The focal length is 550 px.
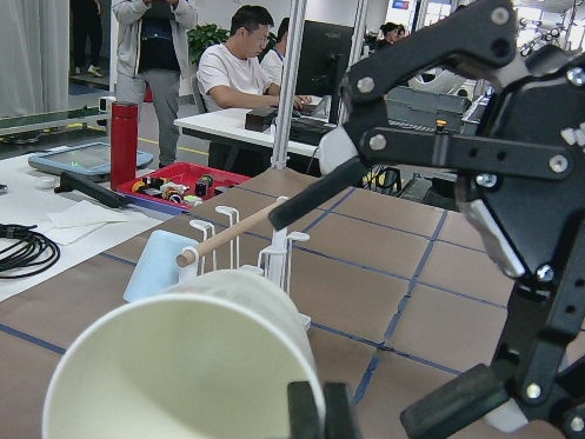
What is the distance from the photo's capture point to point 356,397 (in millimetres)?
646

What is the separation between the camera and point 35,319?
2.274 ft

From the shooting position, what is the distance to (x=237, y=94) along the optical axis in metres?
2.643

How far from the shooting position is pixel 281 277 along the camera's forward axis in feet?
2.361

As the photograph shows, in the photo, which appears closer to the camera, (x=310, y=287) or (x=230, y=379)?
(x=230, y=379)

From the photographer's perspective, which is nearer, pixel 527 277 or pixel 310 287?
pixel 527 277

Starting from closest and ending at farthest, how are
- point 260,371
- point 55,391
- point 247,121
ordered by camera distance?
point 55,391
point 260,371
point 247,121

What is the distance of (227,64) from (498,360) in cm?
277.1

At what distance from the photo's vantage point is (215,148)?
2.292m

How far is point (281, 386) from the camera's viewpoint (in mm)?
210

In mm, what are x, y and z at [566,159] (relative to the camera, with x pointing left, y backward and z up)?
(-87, -175, 19)

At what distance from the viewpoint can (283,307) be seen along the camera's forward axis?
200mm

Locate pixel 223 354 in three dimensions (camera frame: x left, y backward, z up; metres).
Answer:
(0.028, -0.220, -0.055)

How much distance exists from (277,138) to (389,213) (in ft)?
1.219

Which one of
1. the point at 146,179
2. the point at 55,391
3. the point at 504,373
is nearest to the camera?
the point at 55,391

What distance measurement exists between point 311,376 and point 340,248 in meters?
0.901

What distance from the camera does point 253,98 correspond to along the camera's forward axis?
262.2cm

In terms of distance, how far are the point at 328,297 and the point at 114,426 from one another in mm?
685

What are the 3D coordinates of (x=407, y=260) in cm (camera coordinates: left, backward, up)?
(-21.9, -104.3, -7.9)

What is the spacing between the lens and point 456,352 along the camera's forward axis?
2.513ft

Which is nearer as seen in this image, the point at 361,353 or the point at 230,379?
the point at 230,379

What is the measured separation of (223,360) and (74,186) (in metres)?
1.207

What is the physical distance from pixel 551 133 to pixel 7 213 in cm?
120.0
